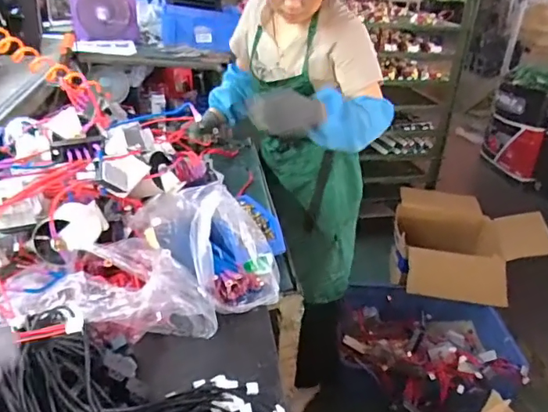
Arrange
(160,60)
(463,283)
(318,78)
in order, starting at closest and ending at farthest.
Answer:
(318,78) < (463,283) < (160,60)

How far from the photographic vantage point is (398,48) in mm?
2282

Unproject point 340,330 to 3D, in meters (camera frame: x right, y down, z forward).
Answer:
(0.225, 0.422, 1.631)

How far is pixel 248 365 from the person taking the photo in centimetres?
69.8

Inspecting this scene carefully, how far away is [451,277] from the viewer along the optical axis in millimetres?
1899

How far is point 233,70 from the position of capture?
57.92 inches

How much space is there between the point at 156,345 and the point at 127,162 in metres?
0.294

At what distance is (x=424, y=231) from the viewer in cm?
222.1

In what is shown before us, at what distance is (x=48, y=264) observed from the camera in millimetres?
751

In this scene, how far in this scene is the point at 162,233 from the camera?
2.650ft

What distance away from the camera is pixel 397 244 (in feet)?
6.622

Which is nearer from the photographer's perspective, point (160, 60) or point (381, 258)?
point (381, 258)

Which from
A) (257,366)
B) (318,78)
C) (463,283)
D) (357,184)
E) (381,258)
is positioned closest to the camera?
(257,366)

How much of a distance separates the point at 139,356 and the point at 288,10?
79.2 centimetres

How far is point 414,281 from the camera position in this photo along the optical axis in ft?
6.247

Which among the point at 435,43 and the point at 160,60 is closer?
the point at 435,43

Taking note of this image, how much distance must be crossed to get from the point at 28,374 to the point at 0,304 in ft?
0.669

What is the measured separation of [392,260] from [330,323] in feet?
2.328

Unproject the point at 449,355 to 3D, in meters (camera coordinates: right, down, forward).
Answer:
(0.557, 0.472, 1.507)

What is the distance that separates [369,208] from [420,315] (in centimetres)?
100.9

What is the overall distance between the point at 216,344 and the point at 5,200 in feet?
1.197

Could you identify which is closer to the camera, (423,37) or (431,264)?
(431,264)

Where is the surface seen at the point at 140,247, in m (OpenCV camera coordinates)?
(-0.212, 0.067, 0.787)
